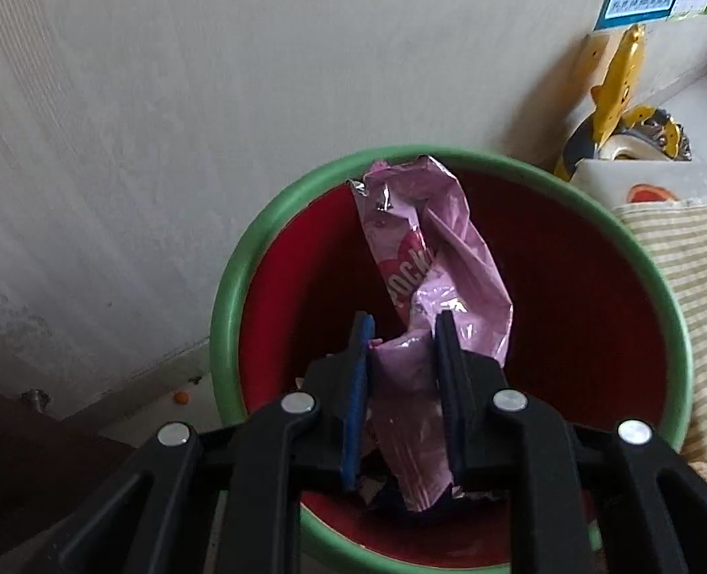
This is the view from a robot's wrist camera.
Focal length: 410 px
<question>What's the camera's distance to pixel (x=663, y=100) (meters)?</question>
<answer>1.006 meters.</answer>
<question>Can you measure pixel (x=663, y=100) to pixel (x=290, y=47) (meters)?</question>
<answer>1.387 meters.</answer>
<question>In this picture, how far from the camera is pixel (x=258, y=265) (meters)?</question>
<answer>0.205 meters.</answer>
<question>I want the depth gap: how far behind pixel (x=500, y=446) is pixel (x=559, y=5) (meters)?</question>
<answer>0.339 meters.</answer>
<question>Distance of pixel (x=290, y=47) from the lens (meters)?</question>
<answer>0.301 meters.</answer>
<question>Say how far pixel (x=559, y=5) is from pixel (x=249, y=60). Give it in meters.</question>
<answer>0.437 meters.</answer>
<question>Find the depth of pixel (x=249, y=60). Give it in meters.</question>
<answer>0.291 meters.</answer>
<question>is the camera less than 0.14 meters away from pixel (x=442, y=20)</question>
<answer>No.</answer>
